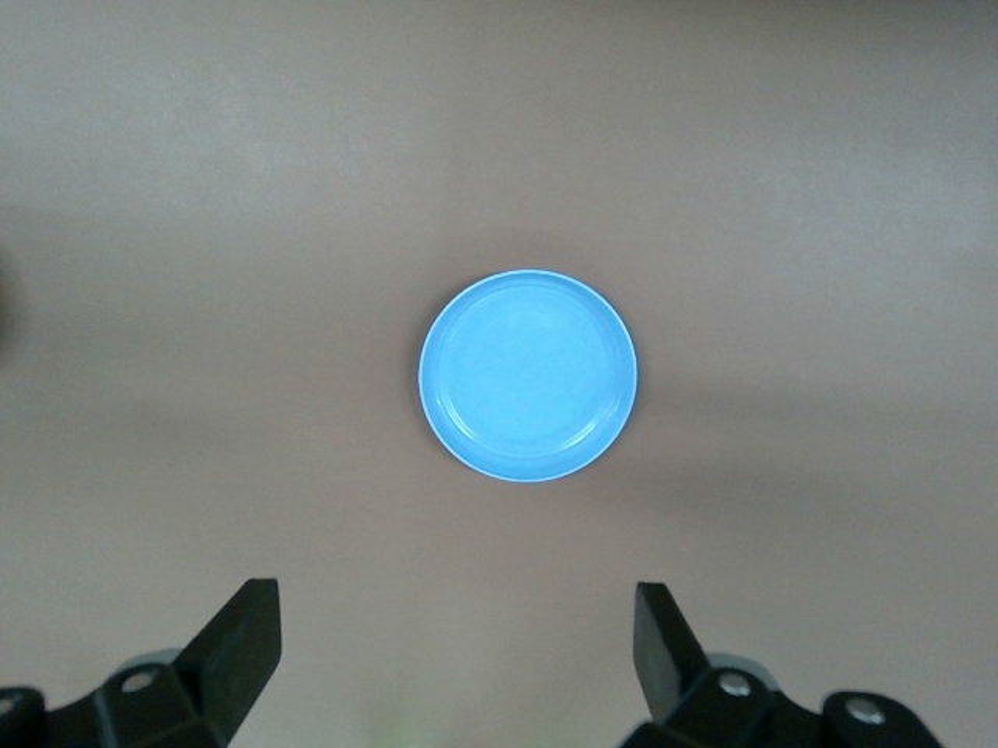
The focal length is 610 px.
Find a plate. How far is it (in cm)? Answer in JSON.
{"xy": [527, 362], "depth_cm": 56.2}
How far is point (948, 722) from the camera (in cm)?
65.2
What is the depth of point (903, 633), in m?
0.631
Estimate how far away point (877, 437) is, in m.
0.587
